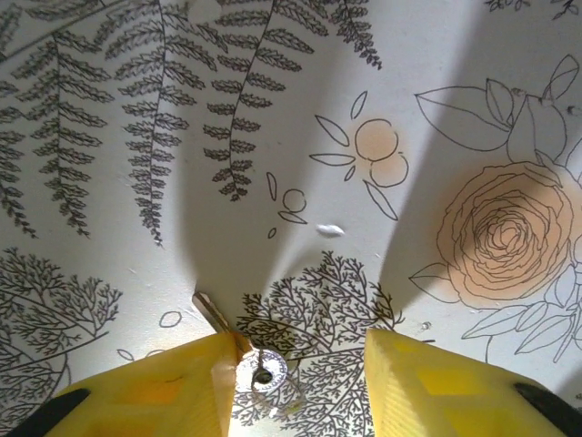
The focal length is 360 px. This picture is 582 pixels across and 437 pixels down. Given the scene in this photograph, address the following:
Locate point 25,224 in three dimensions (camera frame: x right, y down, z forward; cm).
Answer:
(-6.5, 0.1, 8.6)

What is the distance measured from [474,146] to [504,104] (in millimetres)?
12

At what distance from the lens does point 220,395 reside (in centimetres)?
7.9

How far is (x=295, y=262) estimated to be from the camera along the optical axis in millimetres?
91

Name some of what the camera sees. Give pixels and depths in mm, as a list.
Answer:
- key (275, 365): 98 mm

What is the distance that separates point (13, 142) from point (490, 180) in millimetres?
115

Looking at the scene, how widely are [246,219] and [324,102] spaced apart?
34 millimetres

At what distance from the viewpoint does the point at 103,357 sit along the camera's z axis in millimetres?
94

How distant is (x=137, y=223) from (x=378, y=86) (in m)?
0.07

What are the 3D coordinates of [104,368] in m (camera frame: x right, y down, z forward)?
(-0.052, 0.040, 0.095)

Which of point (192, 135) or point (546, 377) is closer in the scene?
point (192, 135)

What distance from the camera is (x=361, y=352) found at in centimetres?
9.8

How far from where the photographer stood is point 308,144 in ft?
0.28

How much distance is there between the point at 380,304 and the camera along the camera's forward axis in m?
0.10

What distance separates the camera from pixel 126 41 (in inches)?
3.06

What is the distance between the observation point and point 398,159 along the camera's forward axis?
8.7cm

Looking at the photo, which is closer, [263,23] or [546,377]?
[263,23]
